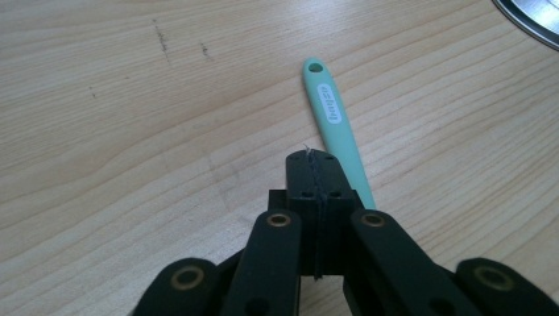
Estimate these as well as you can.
Q: What's the depth to the spot at pixel (x=41, y=271)?
A: 11.0 cm
Q: Depth to the spot at pixel (x=516, y=105), please.
A: 14.9 cm
Q: what is distance of the spot at pixel (x=77, y=152) to the camera
A: 13.4 cm
Q: How much distance separates the camera from the spot at pixel (x=541, y=54)?
A: 16.6 cm
Q: Seen from the camera, which is farther off, the spot at pixel (x=450, y=261) or the spot at pixel (x=168, y=29)?
A: the spot at pixel (x=168, y=29)
Q: If you measured straight from the spot at pixel (x=168, y=29) to the spot at pixel (x=450, y=261) with a ruler, what would you get?
A: 18.9 cm
Q: So how far away from us is the spot at pixel (x=298, y=21) in this picture?
A: 17.6 cm
Q: need distance the spot at pixel (x=541, y=54) to the spot at pixel (x=41, y=271)
A: 27.3 cm
